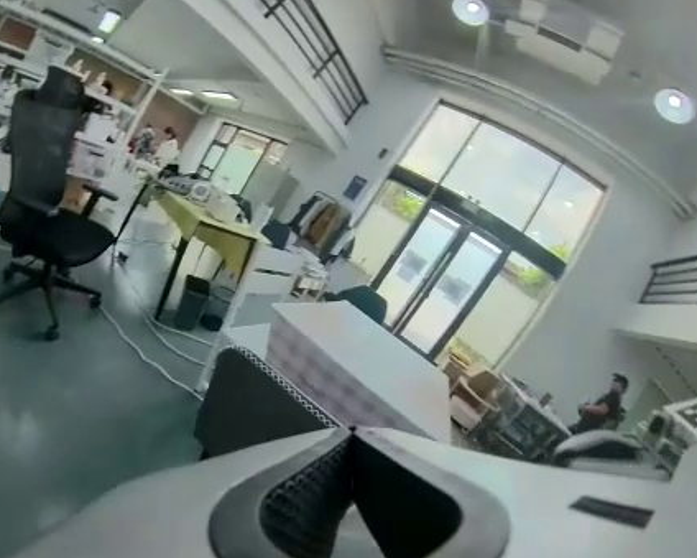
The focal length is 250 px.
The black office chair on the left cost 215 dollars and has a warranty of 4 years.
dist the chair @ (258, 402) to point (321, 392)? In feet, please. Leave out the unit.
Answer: 1.2
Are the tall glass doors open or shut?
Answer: They look shut.
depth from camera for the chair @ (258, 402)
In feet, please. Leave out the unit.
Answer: 1.2
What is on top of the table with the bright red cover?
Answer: The table's cover is yellow, not red, and there is some equipment on top of it.
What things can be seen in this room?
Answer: There is a black office chair, a table with a yellow cover, glass doors, clothes on a rack, cardboard boxes, ceiling lights and a few people.
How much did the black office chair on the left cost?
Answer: The black office chair on the left cost 215 dollars.
